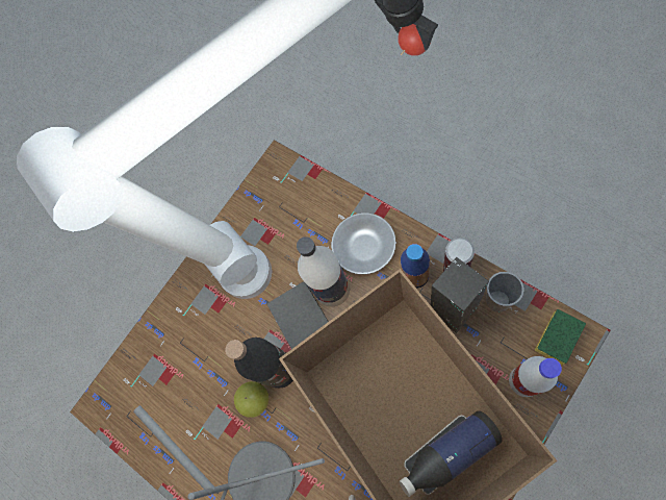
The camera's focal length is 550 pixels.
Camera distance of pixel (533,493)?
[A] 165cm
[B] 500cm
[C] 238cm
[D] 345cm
[A] 165cm
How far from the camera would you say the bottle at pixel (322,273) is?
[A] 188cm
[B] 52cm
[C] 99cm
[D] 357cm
[C] 99cm
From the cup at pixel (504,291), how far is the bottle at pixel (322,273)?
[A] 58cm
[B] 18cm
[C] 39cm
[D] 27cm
[C] 39cm
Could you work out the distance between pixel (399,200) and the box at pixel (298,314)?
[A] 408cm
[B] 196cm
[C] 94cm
[C] 94cm
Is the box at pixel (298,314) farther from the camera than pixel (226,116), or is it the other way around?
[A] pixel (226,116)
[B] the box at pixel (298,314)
[A] pixel (226,116)
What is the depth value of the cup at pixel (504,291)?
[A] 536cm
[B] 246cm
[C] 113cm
[C] 113cm
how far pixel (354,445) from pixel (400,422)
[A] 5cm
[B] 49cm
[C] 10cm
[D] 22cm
[C] 10cm
